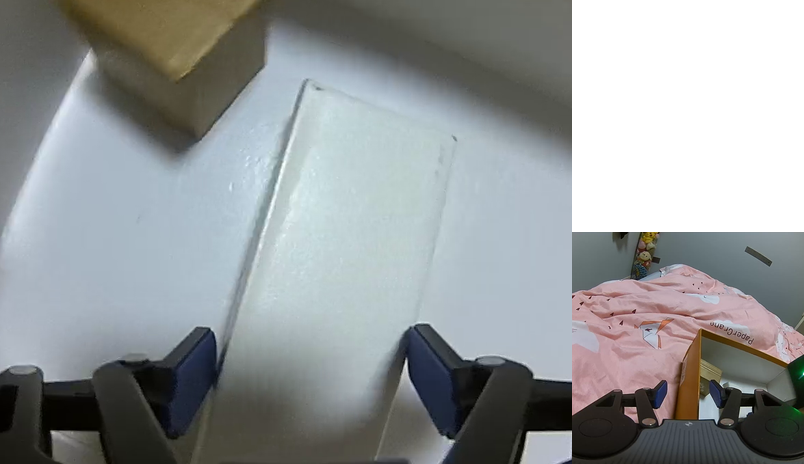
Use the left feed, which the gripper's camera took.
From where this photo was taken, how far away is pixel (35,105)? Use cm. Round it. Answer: 16 cm
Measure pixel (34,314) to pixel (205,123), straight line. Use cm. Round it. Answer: 9 cm
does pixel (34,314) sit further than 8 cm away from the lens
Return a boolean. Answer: true
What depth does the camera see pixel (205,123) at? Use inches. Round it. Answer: 7 in
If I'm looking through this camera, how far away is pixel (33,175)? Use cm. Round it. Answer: 17 cm
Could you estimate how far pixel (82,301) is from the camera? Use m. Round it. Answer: 0.17 m
